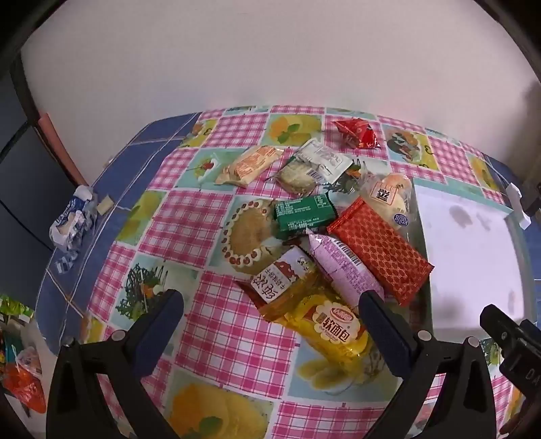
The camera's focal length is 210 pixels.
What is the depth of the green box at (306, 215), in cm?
25.2
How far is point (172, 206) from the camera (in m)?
0.309
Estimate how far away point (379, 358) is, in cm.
16.2
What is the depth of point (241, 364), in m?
0.178
